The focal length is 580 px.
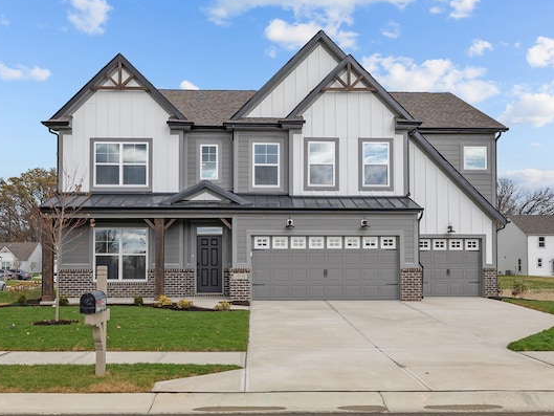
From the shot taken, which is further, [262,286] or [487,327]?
[262,286]

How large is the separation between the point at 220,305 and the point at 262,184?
19.2 ft

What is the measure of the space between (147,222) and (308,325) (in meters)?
8.20

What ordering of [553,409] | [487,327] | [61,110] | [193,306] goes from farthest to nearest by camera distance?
[61,110] → [193,306] → [487,327] → [553,409]

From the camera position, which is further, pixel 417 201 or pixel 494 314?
pixel 417 201

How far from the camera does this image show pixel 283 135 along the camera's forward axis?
22.1 metres

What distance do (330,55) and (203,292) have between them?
1034 centimetres

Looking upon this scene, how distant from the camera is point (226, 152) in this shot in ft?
74.2

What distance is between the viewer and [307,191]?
2170cm

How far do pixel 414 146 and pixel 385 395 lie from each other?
51.6 feet

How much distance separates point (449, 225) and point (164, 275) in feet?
35.8

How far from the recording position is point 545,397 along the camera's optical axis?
802cm

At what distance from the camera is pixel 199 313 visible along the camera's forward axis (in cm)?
1648

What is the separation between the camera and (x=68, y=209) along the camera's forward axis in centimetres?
2035

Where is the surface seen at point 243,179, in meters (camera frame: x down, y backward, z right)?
(-1.06, -21.88, -1.26)

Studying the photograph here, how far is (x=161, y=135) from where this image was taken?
71.8 ft

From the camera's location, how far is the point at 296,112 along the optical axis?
70.5 feet

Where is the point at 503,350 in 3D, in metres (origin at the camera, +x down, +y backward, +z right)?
(2.80, -11.54, 4.45)

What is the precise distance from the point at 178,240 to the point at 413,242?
335 inches

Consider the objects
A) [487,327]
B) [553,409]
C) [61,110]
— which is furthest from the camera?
[61,110]

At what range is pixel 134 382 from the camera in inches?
331

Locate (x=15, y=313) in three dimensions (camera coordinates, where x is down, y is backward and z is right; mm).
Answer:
(2944, -16194, -7289)
